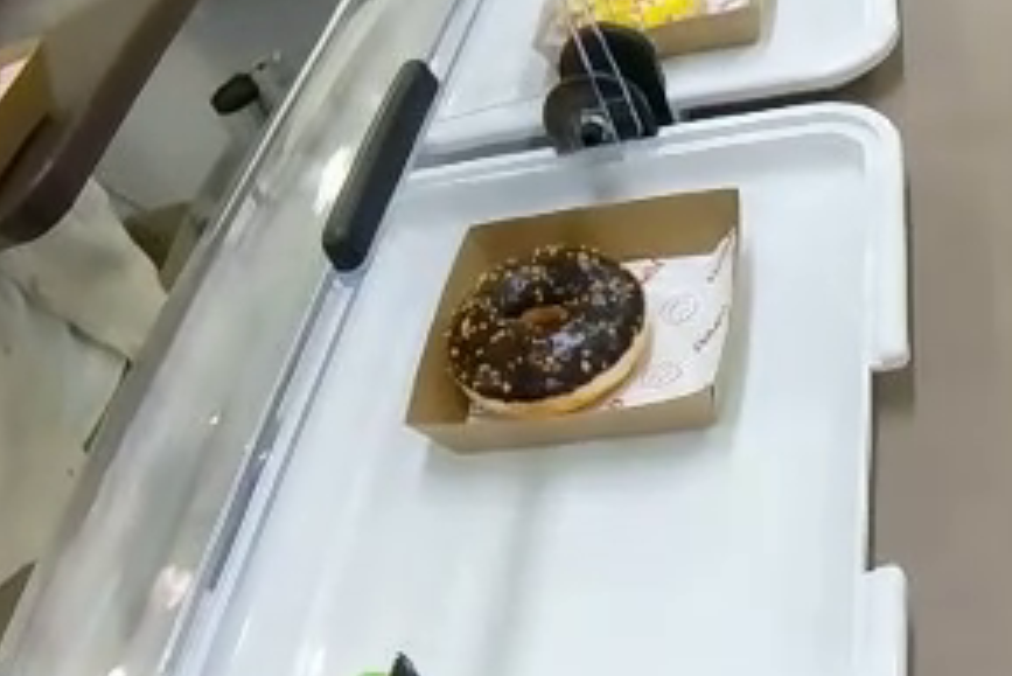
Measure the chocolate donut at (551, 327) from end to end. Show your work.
Real span ≈ 9.1 cm
Edges: (449, 330), (646, 330)
Span in pixels = 646 - 449 = 197 px
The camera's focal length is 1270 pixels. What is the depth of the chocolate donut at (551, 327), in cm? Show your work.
Depth = focal length × real span / span in pixels = 1270 × 9.1 / 197 = 58.7 cm
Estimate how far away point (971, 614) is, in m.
0.44
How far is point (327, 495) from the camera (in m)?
0.56
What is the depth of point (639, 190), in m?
0.64
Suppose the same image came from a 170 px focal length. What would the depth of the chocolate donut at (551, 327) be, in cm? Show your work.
Depth = focal length × real span / span in pixels = 170 × 9.1 / 197 = 7.9 cm
